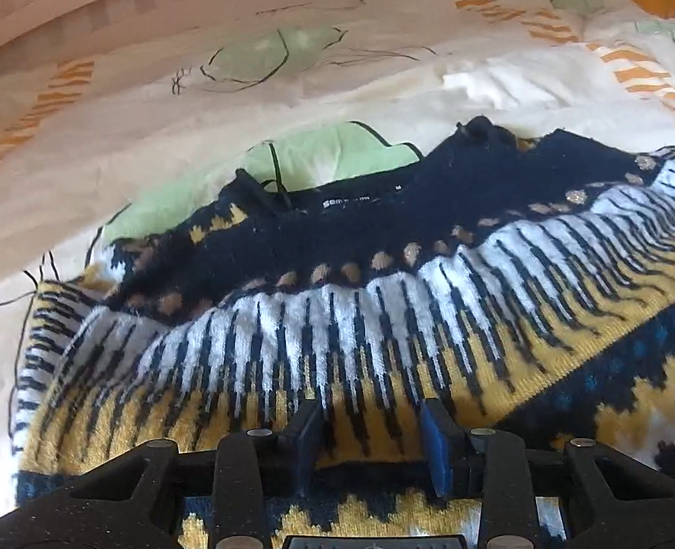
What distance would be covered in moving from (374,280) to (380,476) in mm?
87

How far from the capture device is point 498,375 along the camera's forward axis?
14.5cm

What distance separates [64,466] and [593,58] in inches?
22.71

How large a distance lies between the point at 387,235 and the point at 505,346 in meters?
0.094

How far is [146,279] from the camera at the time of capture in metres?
0.213

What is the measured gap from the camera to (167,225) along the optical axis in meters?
0.279

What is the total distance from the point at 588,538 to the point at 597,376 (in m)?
0.096

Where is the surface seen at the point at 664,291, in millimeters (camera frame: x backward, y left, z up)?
(-150, -131, -5)

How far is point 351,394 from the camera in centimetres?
15.1

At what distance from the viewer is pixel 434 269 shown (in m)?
0.189

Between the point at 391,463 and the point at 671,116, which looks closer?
the point at 391,463

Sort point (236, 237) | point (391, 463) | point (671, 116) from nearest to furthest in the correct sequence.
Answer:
point (391, 463) → point (236, 237) → point (671, 116)

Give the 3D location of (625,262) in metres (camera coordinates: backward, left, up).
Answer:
(-0.168, -0.122, 0.007)

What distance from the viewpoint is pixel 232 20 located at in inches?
33.54

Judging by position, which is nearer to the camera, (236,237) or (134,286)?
(134,286)

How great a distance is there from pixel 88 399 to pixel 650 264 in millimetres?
239

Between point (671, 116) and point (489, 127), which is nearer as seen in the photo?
point (489, 127)

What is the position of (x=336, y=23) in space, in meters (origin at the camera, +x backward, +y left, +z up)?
(-0.734, 0.009, 0.450)

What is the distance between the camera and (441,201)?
239 millimetres

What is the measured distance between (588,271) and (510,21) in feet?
1.997

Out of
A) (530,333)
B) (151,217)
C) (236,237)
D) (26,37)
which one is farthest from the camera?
(26,37)

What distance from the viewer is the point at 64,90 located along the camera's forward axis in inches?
27.60

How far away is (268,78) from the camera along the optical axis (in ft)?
1.824
